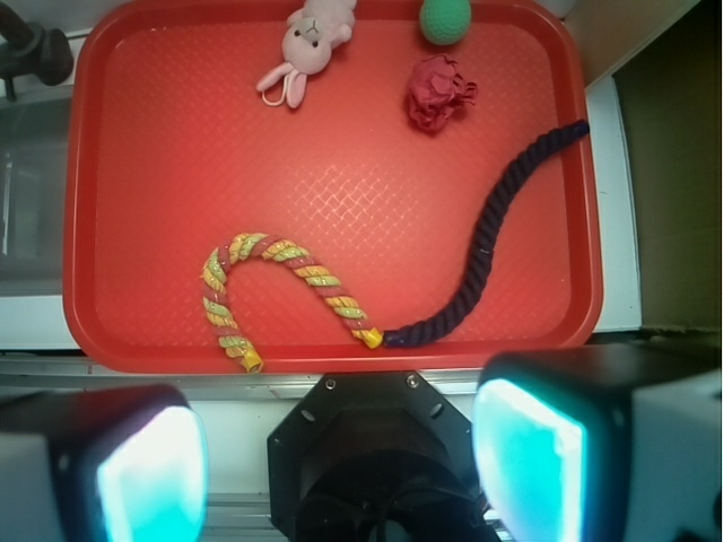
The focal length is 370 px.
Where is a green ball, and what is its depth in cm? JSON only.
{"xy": [444, 19], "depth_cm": 26.5}
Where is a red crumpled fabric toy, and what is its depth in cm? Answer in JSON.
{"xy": [437, 93], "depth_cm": 24.6}
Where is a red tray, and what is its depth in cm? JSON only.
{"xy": [170, 169], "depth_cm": 27.9}
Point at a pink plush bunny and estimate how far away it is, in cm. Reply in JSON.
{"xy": [307, 44], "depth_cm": 26.1}
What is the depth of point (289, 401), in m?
0.275
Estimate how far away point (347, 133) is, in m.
0.284
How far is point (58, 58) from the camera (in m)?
0.270
